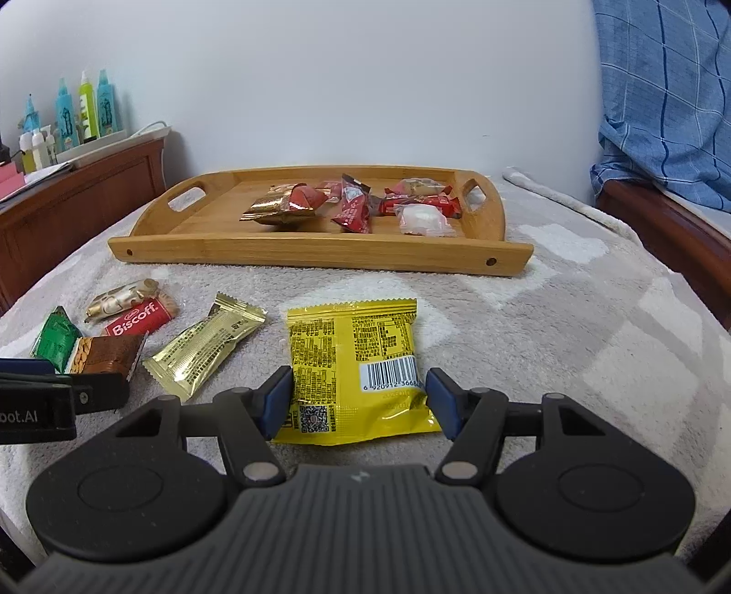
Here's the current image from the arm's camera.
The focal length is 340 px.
estimated depth of pixel (426, 121)	0.604 meters
estimated depth of pixel (121, 270)	0.274 meters
estimated depth of pixel (437, 452)	0.131 meters
estimated depth of pixel (231, 358)	0.185 meters
estimated depth of pixel (500, 191)	0.468 meters
estimated depth of pixel (270, 82)	0.591 meters
